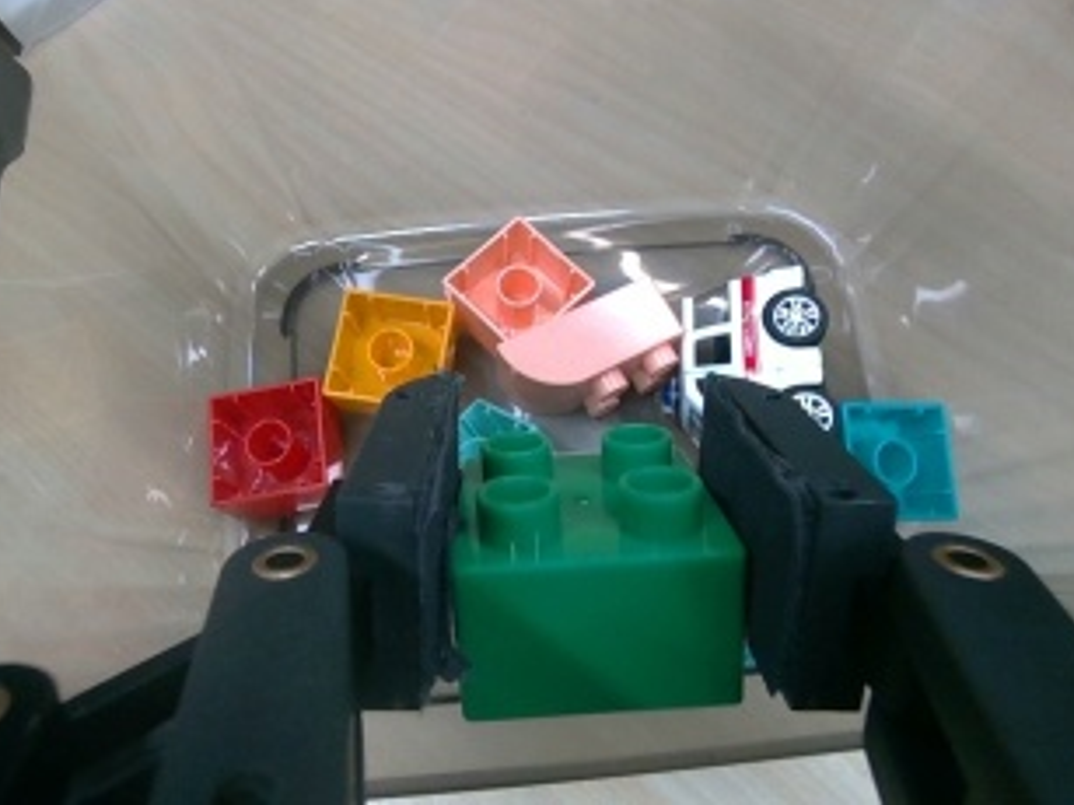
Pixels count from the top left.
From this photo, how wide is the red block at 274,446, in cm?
3.5 centimeters.

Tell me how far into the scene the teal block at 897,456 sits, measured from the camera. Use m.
0.207 meters.

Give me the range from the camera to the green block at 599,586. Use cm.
8.3 centimeters.

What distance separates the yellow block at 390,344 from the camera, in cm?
22.0 centimeters.

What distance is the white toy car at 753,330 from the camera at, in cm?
20.1 centimeters.

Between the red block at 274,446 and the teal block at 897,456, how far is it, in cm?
17.1 centimeters.

